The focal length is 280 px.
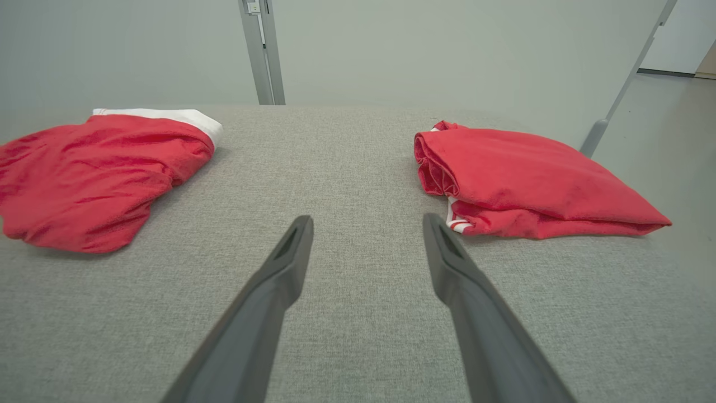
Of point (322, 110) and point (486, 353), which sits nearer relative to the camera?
point (486, 353)

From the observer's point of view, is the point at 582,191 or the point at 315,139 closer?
the point at 582,191

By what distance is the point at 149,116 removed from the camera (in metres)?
0.28

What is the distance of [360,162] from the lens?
30.6 cm

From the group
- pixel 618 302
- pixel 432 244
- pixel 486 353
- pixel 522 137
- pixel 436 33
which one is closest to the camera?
pixel 486 353

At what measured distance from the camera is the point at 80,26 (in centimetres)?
64.3

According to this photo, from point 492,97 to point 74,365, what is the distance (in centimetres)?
91.2

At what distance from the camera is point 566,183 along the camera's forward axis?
0.25m

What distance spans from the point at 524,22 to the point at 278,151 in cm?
70.9

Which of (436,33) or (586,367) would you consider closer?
(586,367)

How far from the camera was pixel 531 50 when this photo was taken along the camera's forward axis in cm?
69.0

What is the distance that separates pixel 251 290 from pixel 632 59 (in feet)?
3.47

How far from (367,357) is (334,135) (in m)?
0.27

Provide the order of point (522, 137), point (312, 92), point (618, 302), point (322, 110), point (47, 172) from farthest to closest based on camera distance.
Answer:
1. point (312, 92)
2. point (322, 110)
3. point (522, 137)
4. point (47, 172)
5. point (618, 302)

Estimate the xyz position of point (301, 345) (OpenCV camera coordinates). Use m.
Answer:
(-0.033, 0.089, 0.168)

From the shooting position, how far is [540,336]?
0.17m

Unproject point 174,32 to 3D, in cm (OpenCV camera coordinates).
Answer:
(-44.9, -41.4, 66.2)

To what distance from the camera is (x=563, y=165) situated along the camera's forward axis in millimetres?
263

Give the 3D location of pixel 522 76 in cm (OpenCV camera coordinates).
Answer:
(44.9, -33.2, 73.2)

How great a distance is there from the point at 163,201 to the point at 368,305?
203 millimetres

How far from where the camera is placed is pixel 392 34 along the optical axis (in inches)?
26.57

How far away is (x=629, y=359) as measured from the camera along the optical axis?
0.16 m

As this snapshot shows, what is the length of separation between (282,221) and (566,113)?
0.92 meters
